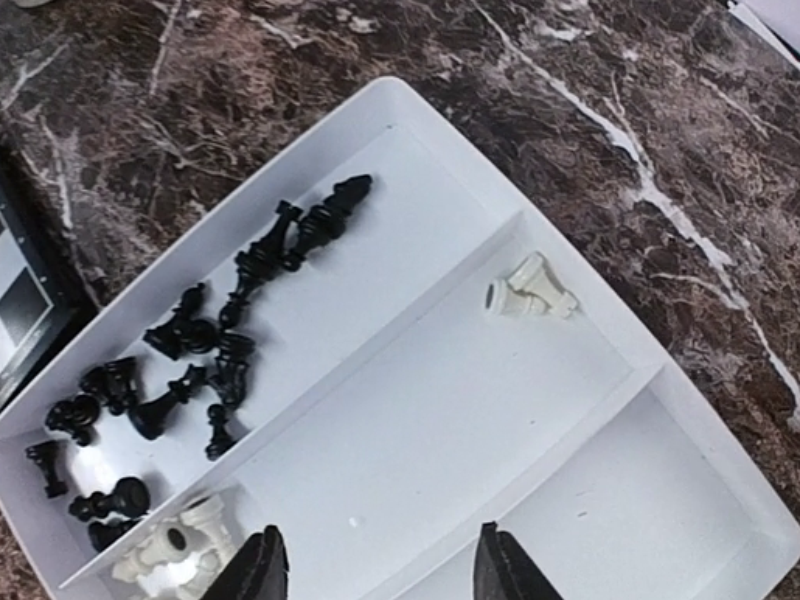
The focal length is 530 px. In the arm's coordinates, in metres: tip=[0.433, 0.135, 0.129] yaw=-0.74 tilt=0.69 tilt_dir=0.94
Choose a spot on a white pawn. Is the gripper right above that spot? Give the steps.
White pawn: at (204, 518)
Where the gripper would land: (408, 482)
Offset right in the picture ≈ -0.086 m
Offset up in the picture ≈ -0.019 m
Picture right, in the arm's axes = (cos(yaw), sin(yaw)) = (cos(-0.74), sin(-0.74)) = (0.738, -0.674)
Picture up, in the arm's axes = (-sin(yaw), cos(yaw)) = (0.674, 0.738)
Move = offset right × picture right + offset up × picture up = -0.086 × (0.738, -0.674) + (-0.019) × (0.674, 0.738) = (-0.076, 0.044) m
Target = tip + move = (0.433, 0.135) + (-0.076, 0.044) = (0.357, 0.179) m
Distance to move = √((-0.076)² + 0.044²) = 0.088 m
Lined up (within 0.02 m)? 0.088 ≥ 0.02, so no
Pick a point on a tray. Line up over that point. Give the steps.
Tray: at (409, 417)
Where the gripper would land: (408, 482)
Offset right in the picture ≈ 0.000 m
Offset up in the picture ≈ 0.027 m
Picture right, in the arm's axes = (cos(yaw), sin(yaw)) = (cos(-0.74), sin(-0.74)) = (0.738, -0.674)
Picture up, in the arm's axes = (-sin(yaw), cos(yaw)) = (0.674, 0.738)
Move = offset right × picture right + offset up × picture up = 0.000 × (0.738, -0.674) + 0.027 × (0.674, 0.738) = (0.018, 0.020) m
Target = tip + move = (0.433, 0.135) + (0.018, 0.020) = (0.451, 0.155) m
Distance to move = √(0.018² + 0.020²) = 0.027 m
Already lined up (within 0.02 m)? 0.027 ≥ 0.02, so no
